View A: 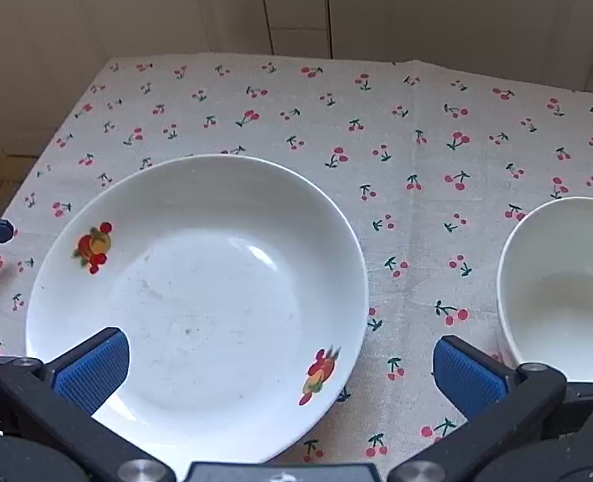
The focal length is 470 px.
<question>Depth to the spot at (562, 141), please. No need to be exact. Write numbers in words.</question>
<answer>Thirty centimetres.</answer>
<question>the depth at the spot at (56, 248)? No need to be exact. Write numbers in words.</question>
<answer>Twenty-five centimetres.</answer>
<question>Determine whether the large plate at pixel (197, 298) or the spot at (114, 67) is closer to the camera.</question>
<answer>The large plate at pixel (197, 298).</answer>
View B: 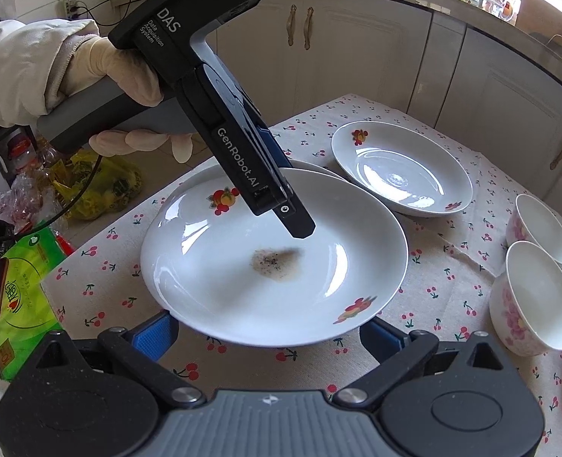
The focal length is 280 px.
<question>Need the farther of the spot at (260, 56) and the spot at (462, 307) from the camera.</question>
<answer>The spot at (260, 56).</answer>
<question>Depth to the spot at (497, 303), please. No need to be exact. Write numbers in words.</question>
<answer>Eighteen centimetres.</answer>
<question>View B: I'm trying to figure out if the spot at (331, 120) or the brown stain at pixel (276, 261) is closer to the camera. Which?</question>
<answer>The brown stain at pixel (276, 261).</answer>
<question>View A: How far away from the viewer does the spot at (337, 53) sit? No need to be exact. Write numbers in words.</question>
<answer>Sixty-four centimetres.</answer>
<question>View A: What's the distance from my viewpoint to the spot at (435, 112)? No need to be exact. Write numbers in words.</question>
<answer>Thirty-two centimetres.</answer>
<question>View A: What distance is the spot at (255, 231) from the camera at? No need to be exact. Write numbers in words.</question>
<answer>Twenty-eight centimetres.</answer>
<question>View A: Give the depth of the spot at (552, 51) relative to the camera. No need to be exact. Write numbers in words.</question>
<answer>Fifty-four centimetres.</answer>
